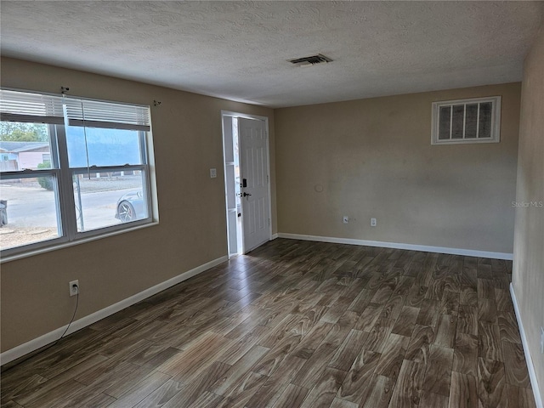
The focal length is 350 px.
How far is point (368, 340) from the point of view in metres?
2.69

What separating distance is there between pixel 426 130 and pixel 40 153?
4426mm

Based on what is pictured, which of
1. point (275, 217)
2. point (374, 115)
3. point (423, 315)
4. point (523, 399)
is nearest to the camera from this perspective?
point (523, 399)

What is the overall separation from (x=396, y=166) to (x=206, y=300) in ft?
10.6

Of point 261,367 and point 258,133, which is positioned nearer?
point 261,367

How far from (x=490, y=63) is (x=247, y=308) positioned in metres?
3.17

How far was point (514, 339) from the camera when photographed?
2.61 m

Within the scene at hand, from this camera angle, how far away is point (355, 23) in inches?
81.3

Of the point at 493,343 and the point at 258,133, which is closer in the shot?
the point at 493,343

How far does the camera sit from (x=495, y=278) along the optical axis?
3.84m

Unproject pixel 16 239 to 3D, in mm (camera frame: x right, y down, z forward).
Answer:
(-1915, 264, 2596)

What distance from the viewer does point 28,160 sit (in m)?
2.62

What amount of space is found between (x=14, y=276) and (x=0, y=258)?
0.16 meters

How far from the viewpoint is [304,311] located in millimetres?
3223

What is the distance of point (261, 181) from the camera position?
5.54 m

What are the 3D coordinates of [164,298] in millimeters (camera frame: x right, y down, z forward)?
(-1113, 981, 3586)

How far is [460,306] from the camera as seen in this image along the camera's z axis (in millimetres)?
3197

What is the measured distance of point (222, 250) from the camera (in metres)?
4.73

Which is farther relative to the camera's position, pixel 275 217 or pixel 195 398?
pixel 275 217

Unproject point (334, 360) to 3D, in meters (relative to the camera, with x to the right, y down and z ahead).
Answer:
(0.44, 1.11, 2.44)

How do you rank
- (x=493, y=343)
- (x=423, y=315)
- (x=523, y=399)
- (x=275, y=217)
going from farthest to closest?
(x=275, y=217)
(x=423, y=315)
(x=493, y=343)
(x=523, y=399)

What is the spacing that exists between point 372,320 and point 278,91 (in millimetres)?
2773

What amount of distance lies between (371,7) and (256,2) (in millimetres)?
617
